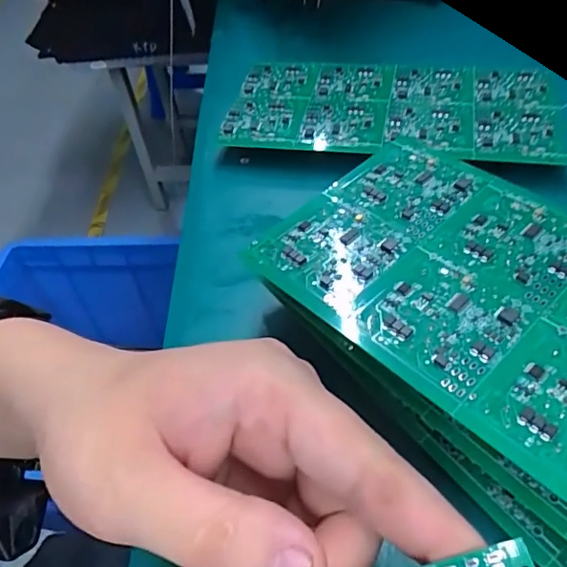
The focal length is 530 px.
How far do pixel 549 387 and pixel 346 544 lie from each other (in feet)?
0.273

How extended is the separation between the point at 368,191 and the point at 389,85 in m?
0.153

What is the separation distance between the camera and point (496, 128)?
1.061 ft

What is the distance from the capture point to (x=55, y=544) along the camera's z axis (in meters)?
0.382

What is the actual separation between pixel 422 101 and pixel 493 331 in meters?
0.208

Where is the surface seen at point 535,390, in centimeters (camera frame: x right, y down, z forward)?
(8.2, 3.5, 17.4)

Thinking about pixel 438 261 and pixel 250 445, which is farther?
pixel 438 261

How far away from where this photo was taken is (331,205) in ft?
0.785

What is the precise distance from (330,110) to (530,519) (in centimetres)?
26.5

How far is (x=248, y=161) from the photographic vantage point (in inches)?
13.81

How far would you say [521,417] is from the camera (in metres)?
0.168

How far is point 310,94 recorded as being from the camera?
36.6 cm

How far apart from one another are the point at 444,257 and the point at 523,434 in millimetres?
77

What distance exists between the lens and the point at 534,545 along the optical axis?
17.9 centimetres

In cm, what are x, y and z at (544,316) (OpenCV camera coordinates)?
(9.4, 1.2, 19.1)

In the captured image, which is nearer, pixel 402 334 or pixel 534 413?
pixel 534 413

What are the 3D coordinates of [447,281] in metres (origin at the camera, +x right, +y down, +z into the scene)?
(0.064, -0.001, 0.207)

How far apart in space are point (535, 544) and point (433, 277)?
0.323 feet

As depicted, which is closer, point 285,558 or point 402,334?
point 285,558

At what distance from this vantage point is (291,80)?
1.242 feet

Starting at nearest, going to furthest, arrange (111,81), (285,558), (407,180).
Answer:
(285,558), (407,180), (111,81)

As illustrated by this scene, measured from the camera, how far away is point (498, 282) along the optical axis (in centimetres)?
20.4

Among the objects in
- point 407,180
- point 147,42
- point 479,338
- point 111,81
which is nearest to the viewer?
point 479,338
